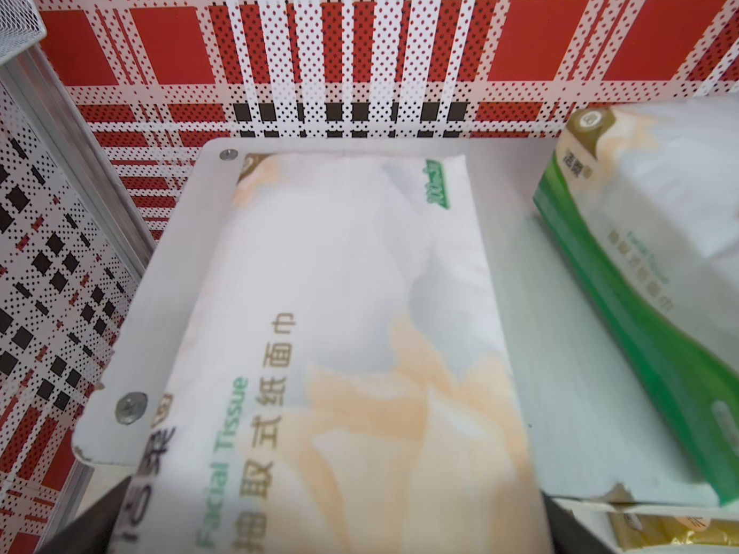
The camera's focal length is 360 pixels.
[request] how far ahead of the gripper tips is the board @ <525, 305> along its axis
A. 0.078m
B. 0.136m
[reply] A
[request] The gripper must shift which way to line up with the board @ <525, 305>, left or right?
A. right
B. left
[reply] A
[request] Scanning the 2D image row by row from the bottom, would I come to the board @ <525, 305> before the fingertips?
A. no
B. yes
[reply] A
